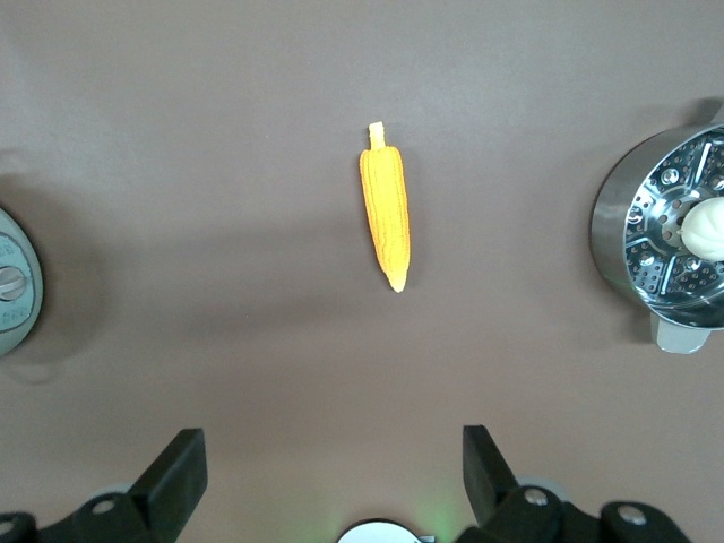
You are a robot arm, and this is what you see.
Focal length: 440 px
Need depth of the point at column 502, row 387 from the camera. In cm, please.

62.6 centimeters

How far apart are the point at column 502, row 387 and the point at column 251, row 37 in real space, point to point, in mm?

564 millimeters

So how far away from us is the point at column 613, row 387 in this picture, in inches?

24.5 inches

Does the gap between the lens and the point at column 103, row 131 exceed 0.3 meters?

yes

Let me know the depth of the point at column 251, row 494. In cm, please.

68.1 centimeters

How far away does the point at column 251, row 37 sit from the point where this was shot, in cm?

51.4 centimeters

